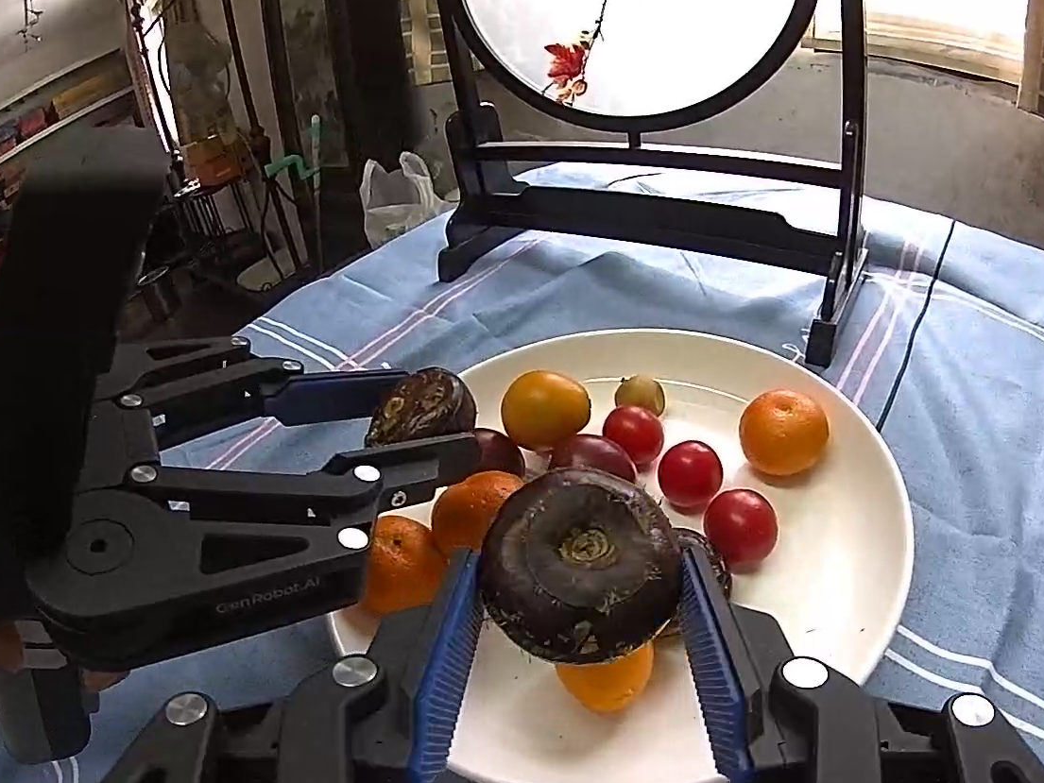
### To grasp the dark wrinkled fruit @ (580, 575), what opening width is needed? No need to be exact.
4 cm

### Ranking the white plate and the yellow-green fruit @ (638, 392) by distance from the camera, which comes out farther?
The yellow-green fruit

